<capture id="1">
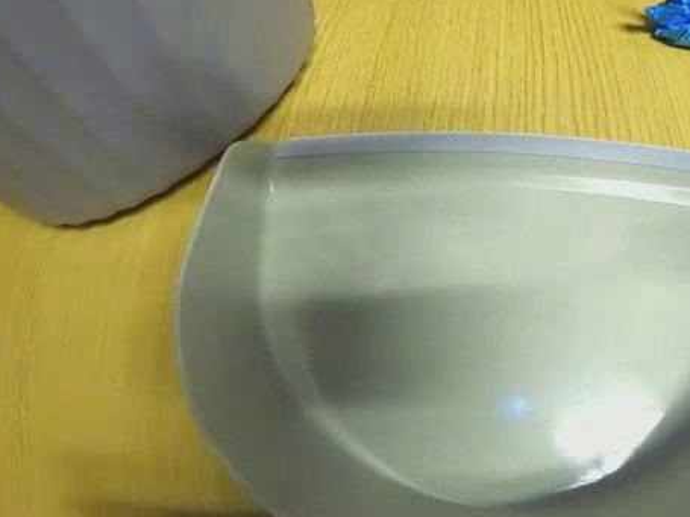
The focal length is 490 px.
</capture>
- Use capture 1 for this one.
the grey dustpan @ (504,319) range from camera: 14.8 cm
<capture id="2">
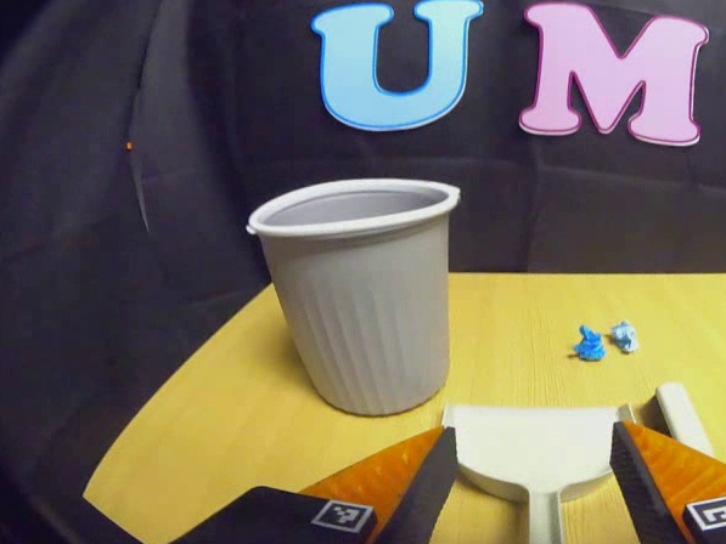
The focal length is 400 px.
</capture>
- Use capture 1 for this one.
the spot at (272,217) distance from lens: 18.1 cm
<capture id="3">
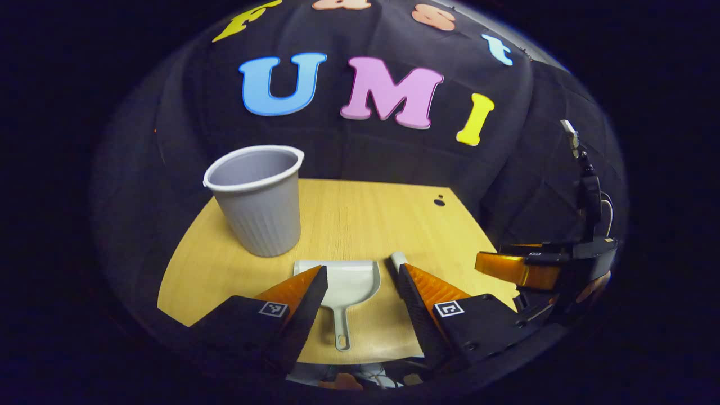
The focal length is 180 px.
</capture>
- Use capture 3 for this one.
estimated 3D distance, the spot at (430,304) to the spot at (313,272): 9.1 cm
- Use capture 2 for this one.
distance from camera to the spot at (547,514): 18.2 cm
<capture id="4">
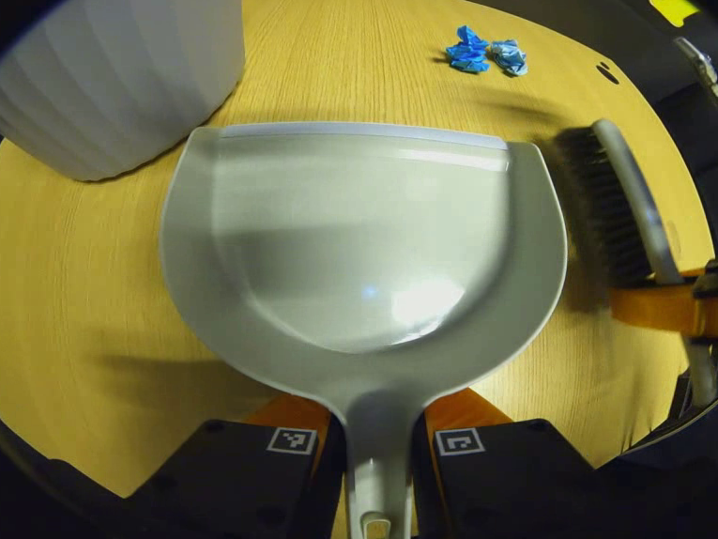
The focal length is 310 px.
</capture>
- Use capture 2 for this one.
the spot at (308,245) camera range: 27.2 cm
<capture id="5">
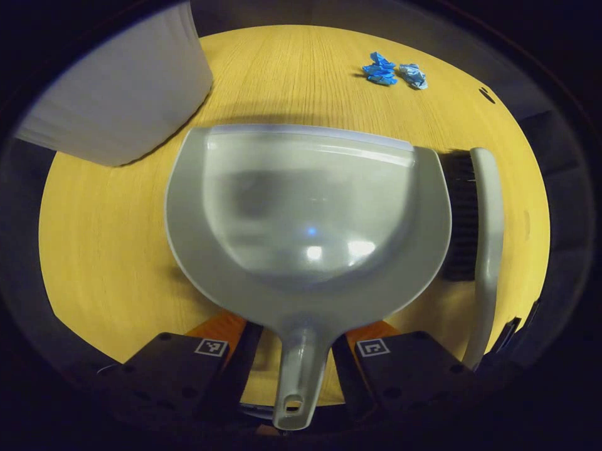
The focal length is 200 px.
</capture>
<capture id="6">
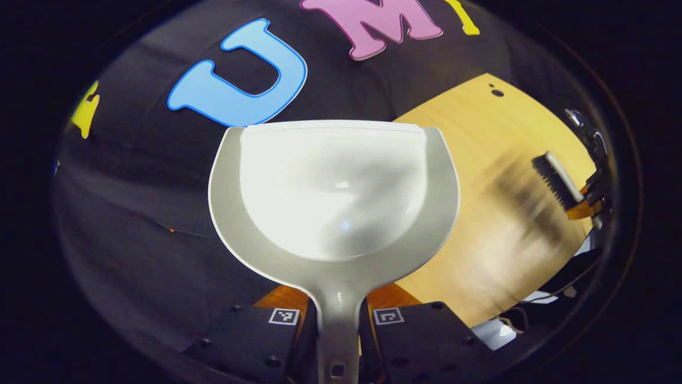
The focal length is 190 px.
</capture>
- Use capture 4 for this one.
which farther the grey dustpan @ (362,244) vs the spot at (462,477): the grey dustpan @ (362,244)
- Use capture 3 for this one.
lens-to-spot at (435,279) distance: 10.5 cm
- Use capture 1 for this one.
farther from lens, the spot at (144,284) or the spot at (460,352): the spot at (144,284)
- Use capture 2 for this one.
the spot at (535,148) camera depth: 48.8 cm
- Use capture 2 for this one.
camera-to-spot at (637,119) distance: 40.9 cm
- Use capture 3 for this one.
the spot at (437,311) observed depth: 6.5 cm
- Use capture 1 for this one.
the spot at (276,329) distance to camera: 16.6 cm
